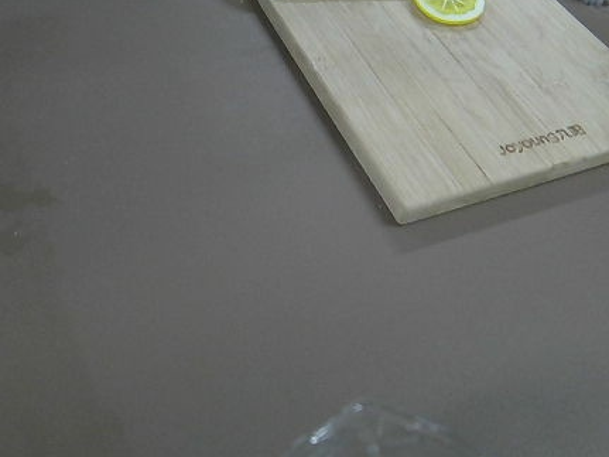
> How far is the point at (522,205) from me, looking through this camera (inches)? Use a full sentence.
The distance from the camera to the point at (522,205) is 16.6 in.
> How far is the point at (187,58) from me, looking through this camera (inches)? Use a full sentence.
The distance from the camera to the point at (187,58) is 19.3 in.
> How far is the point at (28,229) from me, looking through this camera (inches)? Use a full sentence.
The distance from the camera to the point at (28,229) is 15.1 in.
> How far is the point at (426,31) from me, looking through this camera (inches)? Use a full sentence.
The distance from the camera to the point at (426,31) is 19.9 in.
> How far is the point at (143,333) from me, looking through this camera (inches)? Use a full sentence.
The distance from the camera to the point at (143,333) is 13.7 in.
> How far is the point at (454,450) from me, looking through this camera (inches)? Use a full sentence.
The distance from the camera to the point at (454,450) is 12.5 in.
